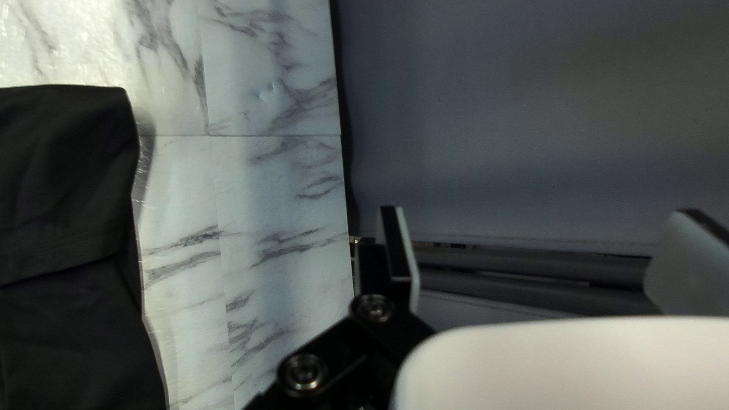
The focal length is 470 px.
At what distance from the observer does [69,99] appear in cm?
35.2

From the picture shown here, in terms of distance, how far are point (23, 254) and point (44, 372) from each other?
0.10 m

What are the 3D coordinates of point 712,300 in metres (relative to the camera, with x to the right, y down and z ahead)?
(0.091, 0.025, 0.129)

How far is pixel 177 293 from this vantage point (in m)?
0.43

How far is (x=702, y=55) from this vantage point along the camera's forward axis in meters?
0.28

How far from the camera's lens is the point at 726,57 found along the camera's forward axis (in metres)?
0.28

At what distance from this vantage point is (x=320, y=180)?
529 mm

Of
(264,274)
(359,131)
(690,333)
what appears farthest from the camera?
(359,131)

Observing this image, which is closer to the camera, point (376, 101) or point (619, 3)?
point (619, 3)

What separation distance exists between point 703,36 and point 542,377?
0.30m

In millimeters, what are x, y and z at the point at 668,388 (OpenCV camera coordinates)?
(44, 27, 70)

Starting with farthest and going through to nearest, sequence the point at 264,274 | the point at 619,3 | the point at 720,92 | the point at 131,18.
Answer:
the point at 264,274 → the point at 131,18 → the point at 619,3 → the point at 720,92

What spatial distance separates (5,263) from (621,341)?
41.6cm

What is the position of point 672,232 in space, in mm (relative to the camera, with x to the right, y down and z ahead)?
(91, 8, 146)

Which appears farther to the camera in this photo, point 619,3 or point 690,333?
point 619,3

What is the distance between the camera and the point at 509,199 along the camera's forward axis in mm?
399

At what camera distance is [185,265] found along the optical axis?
43.9cm

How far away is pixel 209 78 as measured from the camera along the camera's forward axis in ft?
1.51

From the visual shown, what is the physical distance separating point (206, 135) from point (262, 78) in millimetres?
89

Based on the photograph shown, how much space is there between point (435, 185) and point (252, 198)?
0.19 meters

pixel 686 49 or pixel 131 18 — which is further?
pixel 131 18

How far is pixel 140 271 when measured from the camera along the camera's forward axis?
411 mm

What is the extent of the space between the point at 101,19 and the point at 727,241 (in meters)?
0.46
